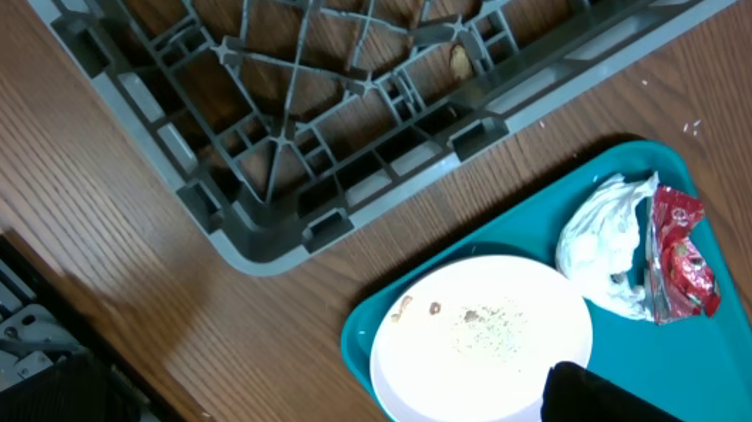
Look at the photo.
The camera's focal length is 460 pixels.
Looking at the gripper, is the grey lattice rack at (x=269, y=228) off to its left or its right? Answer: Left
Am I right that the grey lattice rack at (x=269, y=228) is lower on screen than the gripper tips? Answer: No
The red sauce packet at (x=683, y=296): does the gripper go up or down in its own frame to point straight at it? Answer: Down
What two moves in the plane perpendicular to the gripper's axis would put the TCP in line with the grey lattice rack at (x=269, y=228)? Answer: Left by 35 mm, down by 65 mm
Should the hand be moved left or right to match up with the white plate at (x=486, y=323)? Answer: Right
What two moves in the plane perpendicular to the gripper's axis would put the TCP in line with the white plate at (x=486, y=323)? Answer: Right by 137 mm, down by 179 mm
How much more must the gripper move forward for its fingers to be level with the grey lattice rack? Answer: About 193 mm
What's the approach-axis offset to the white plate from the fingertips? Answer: About 240 mm
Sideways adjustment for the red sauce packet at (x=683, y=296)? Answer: Right by 295 mm
